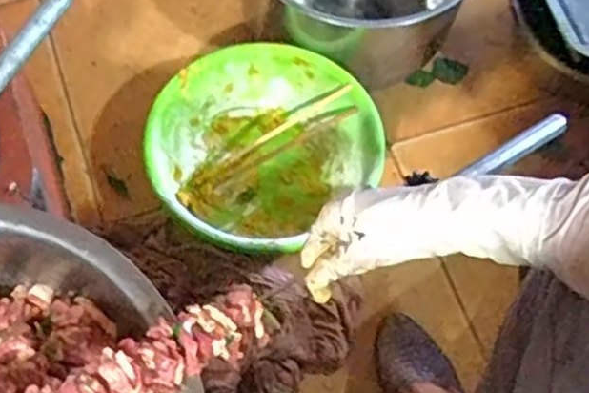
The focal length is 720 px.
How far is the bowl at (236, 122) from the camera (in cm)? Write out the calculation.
Edges: (141, 149), (385, 149)
True span ≈ 31.2 cm
Apparent span = 385 − 141 = 244 px
Depth = focal length × true span / apparent span = 720 × 31.2 / 244 = 92.1 cm
